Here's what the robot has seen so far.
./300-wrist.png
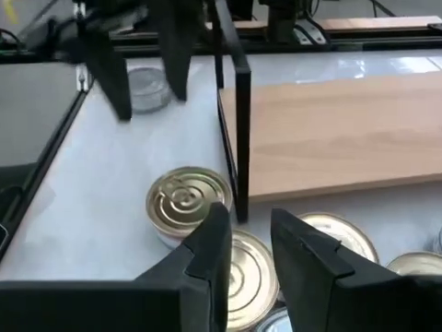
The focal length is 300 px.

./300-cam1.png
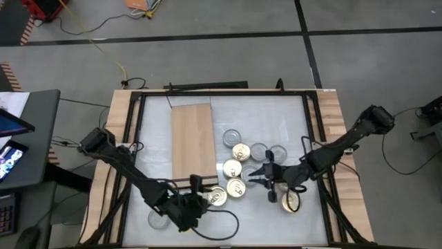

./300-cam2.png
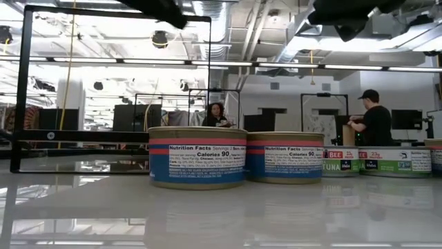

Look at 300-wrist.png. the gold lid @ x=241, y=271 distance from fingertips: 144 millimetres
